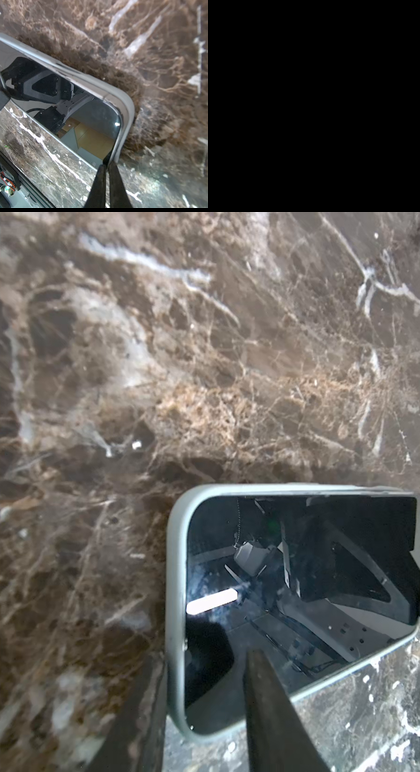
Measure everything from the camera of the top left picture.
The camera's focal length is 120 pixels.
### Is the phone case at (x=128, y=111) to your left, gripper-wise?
No.

